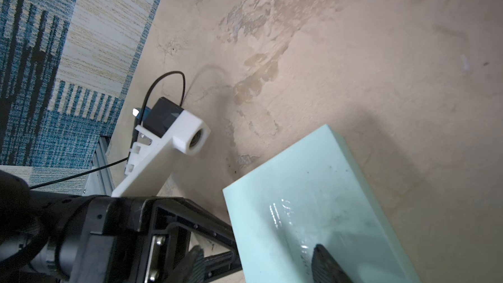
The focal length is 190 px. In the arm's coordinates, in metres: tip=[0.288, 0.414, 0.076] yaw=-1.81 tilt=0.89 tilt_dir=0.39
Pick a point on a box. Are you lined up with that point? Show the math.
Box: pixel (297, 202)
Spot straight below the gripper: (282, 247)
Gap right in the picture ≈ 0.011 m
Gap up in the picture ≈ 0.025 m
Picture right, in the arm's axes = (cos(yaw), sin(yaw)) = (cos(-1.81), sin(-1.81)) = (-0.237, -0.972)
Picture up, in the arm's axes = (-sin(yaw), cos(yaw)) = (0.972, -0.237)
Move = gap right × picture right + gap up × picture up = 0.011 × (-0.237, -0.972) + 0.025 × (0.972, -0.237) = (0.022, -0.017) m
New position = tip + move = (0.288, 0.414) + (0.022, -0.017) = (0.310, 0.397) m
Distance to move = √(0.022² + (-0.017)²) = 0.028 m
Lined up (within 0.02 m)? 0.028 ≥ 0.02, so no
